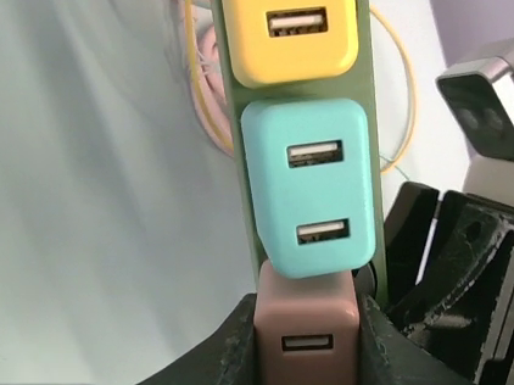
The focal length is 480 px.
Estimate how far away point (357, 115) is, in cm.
9.8
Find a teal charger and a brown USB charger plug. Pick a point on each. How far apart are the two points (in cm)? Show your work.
Teal charger: pixel (309, 191), depth ≈ 10.2 cm
Brown USB charger plug: pixel (309, 332), depth ≈ 11.1 cm
Gap in the image plane ≈ 3.1 cm
Depth gap = 11.1 - 10.2 = 0.9 cm
Straight-line distance = √(gap in the image plane² + depth gap²) = √(3.1² + 0.9²) = 3.2 cm
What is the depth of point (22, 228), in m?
0.23
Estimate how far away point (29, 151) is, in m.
0.23
